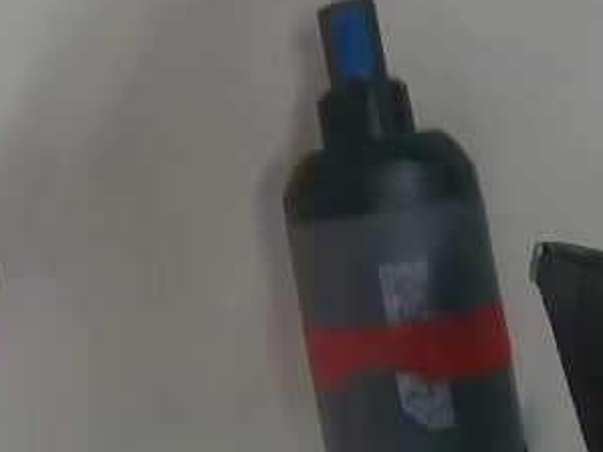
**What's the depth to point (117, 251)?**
I'd estimate 0.154 metres.

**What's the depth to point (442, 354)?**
I'd estimate 0.129 metres.

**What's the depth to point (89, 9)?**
I'd estimate 0.154 metres.

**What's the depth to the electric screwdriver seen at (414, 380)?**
I'd estimate 0.129 metres.

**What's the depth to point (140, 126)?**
I'd estimate 0.154 metres.

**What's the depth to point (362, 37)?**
I'd estimate 0.137 metres.

